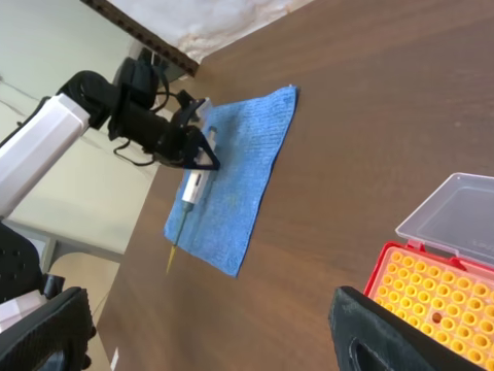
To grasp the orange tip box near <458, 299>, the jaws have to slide right.
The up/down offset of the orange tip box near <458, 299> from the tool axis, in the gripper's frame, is 9 cm down.
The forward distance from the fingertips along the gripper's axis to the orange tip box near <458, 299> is 8 cm.
